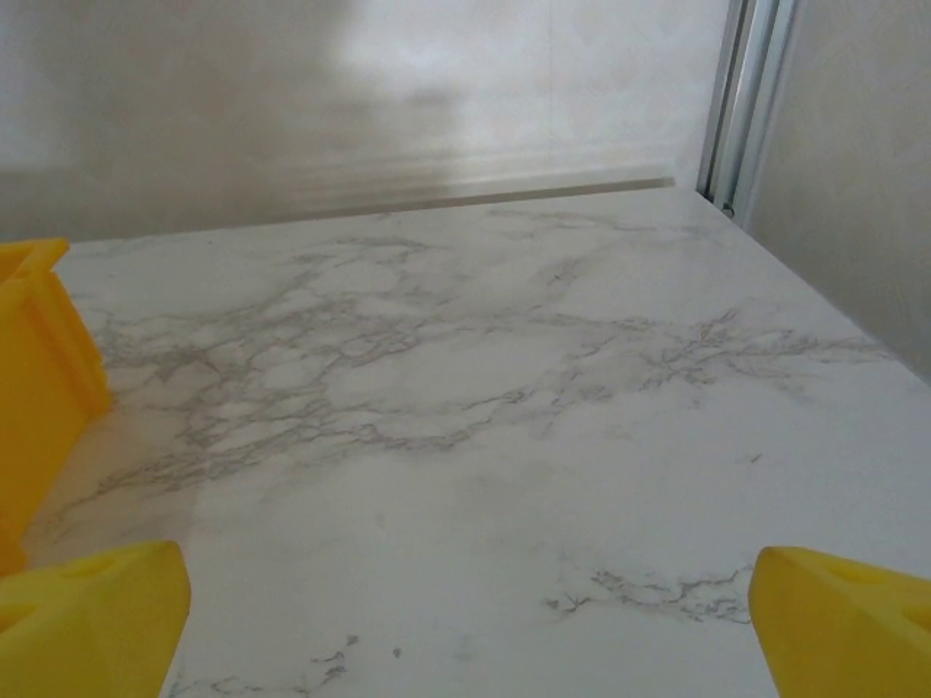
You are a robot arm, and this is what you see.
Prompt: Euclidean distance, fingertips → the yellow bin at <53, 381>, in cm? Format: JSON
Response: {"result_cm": 23.3}

